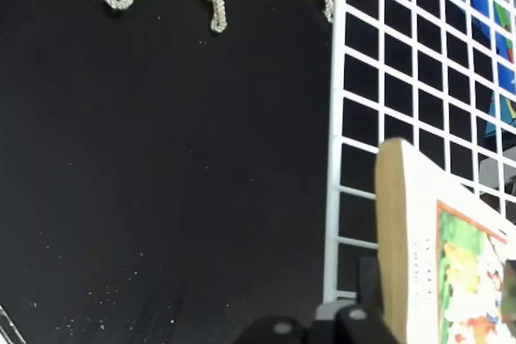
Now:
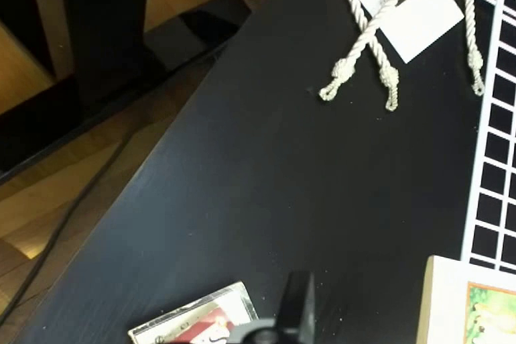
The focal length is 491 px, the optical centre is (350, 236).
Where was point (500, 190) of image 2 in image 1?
[372, 141]
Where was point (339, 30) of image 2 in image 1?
out of view
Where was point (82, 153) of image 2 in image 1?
out of view
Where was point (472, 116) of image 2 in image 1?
[325, 46]
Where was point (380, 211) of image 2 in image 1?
[215, 167]
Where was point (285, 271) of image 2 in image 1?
[69, 261]
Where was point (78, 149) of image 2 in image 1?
out of view
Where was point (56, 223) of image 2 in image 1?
out of view
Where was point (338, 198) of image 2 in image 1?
[150, 151]
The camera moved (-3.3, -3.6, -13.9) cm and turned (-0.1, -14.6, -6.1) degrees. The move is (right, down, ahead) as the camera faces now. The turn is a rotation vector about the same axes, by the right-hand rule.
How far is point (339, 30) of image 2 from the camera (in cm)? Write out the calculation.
Same point in image 1: out of view, so can't triangulate
Estimated depth ≈ 57.2 cm
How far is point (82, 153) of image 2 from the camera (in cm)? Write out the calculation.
Same point in image 1: out of view, so can't triangulate
Estimated depth ≈ 85.8 cm
